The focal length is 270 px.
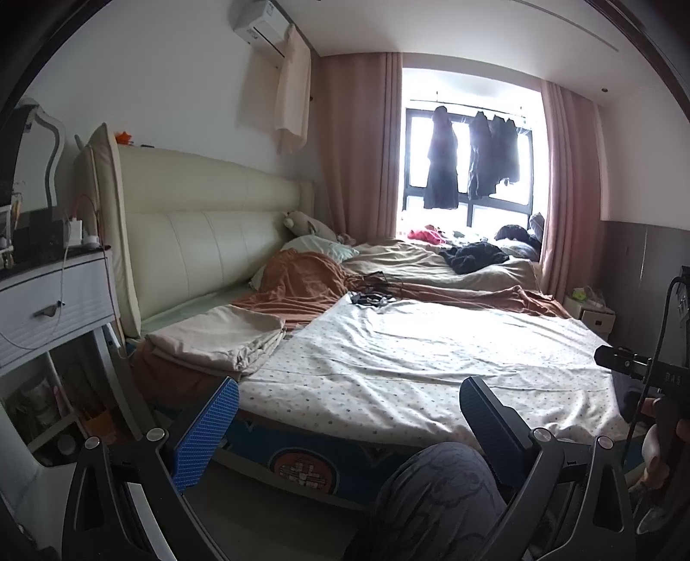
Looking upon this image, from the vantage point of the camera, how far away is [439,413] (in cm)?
43.2

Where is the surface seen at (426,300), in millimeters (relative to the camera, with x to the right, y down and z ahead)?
(380, 3, 1224)

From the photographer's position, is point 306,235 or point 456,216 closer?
point 306,235

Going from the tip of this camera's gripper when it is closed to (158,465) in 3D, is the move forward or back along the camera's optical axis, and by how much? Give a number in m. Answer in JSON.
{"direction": "back", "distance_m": 0.081}

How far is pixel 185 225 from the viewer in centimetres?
85.5

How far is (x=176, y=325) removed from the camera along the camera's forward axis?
0.629 meters

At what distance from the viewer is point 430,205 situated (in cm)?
218.0

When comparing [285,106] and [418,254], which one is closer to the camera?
[285,106]

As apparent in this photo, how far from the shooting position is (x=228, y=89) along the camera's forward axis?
101.3cm

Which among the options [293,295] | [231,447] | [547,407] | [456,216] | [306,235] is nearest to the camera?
[547,407]

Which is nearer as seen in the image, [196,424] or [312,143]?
[196,424]

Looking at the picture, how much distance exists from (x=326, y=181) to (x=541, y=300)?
5.682ft

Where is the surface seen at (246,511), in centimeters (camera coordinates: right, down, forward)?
(-28.6, 60.2, 53.5)

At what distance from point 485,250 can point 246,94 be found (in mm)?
1835

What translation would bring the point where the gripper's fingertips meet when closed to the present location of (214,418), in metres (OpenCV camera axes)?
(-0.051, 0.011, -0.044)

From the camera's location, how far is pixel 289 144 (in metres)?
1.686

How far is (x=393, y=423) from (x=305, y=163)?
2.083 meters

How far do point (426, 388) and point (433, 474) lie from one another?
0.241 metres

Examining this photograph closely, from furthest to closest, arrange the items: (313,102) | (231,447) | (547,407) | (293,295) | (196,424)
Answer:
(313,102) > (293,295) > (231,447) > (547,407) > (196,424)

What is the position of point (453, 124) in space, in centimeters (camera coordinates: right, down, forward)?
(112.8, -185.5, 219.3)

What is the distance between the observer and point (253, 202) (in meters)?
1.331

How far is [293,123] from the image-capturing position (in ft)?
4.631

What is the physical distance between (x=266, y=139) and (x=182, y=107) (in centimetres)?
79.6

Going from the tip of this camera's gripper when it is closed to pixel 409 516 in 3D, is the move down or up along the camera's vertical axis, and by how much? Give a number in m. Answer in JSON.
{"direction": "down", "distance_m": 0.248}

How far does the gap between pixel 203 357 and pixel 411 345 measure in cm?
56.1

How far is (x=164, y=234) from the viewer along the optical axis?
0.750 meters

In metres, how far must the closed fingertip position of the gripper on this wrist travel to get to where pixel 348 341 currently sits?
0.631
